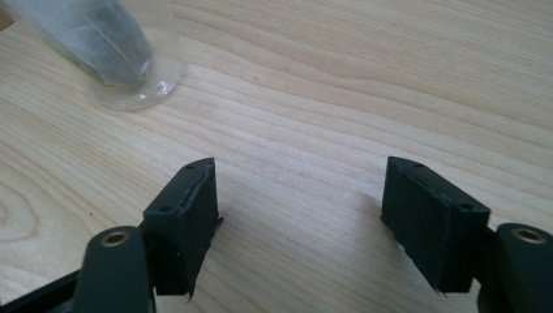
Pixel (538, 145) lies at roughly 0.122 m from the camera.
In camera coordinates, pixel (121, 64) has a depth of 0.117 m.
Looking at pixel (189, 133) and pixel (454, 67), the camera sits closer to pixel (189, 133).
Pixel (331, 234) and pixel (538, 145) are 0.100 m apart.
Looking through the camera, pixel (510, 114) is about 0.130 m away.
